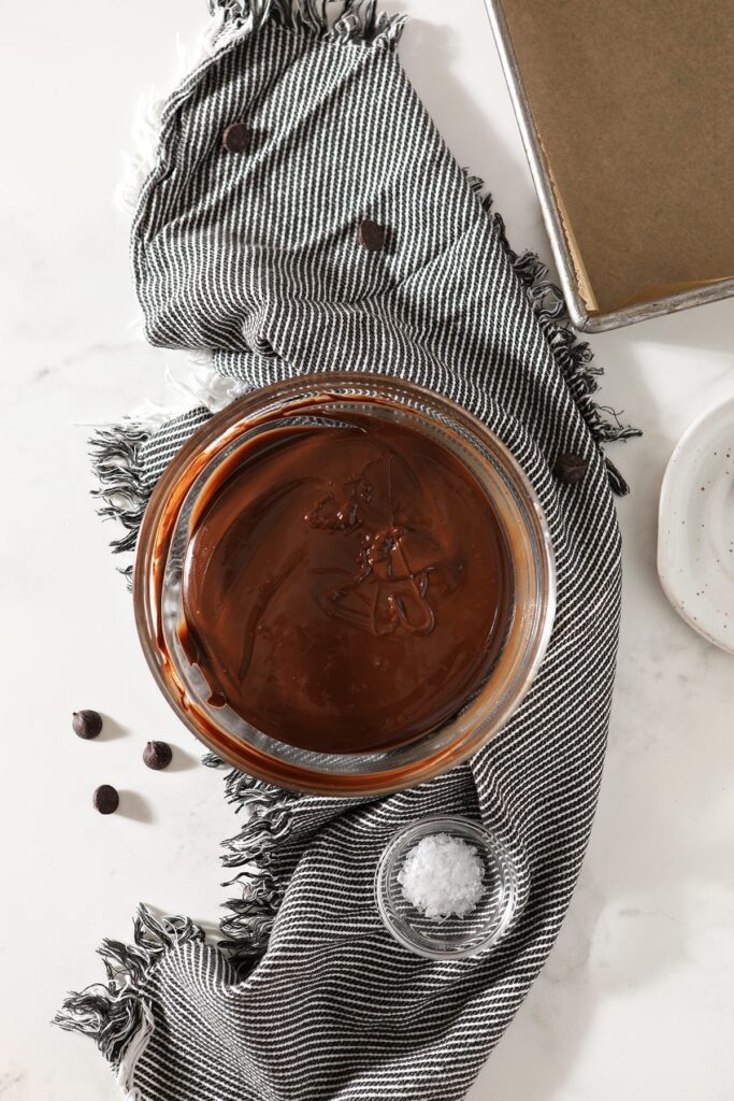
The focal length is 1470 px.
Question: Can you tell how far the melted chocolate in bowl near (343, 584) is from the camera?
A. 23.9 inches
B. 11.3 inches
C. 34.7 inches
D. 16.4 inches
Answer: A.

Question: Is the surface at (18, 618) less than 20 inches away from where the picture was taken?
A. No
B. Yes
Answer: A.

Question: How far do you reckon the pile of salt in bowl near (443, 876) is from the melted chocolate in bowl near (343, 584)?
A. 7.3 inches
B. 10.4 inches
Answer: A.

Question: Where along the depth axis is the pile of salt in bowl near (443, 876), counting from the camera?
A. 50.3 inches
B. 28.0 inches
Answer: B.

